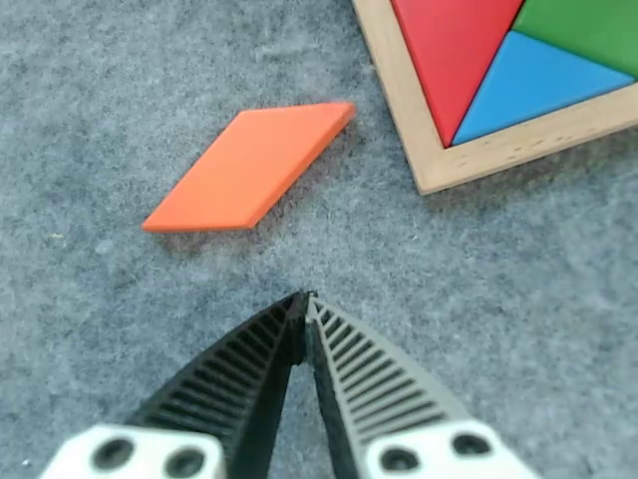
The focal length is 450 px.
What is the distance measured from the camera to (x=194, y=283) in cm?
14.2

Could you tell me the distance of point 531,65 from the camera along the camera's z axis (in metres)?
0.119

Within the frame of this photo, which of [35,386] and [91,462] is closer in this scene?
[91,462]

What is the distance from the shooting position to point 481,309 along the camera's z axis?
12.6 centimetres

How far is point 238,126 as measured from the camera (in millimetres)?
134

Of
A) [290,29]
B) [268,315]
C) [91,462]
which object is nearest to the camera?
[91,462]

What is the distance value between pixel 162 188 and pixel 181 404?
8.1 centimetres

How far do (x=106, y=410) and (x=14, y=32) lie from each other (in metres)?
0.138

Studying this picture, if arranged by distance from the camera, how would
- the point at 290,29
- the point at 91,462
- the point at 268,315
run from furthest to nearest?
1. the point at 290,29
2. the point at 268,315
3. the point at 91,462

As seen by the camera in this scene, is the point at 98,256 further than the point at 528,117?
Yes

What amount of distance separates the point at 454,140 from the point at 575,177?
1.39 inches

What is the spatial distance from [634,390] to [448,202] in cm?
6.9

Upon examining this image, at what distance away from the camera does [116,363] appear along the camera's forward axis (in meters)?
0.145

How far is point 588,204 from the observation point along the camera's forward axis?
0.404 ft

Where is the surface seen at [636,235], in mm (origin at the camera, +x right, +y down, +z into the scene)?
(85, -1, 120)

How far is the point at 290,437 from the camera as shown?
0.435 ft

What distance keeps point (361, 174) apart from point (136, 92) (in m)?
0.081

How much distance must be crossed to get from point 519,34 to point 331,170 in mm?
62

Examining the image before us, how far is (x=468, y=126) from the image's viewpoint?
0.121 metres

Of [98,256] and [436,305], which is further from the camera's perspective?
[98,256]

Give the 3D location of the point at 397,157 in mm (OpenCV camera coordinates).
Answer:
(23, -24, 133)

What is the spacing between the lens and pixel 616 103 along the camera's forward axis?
11.5 cm

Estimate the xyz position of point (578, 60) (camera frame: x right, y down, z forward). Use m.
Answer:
(0.068, -0.046, 0.117)
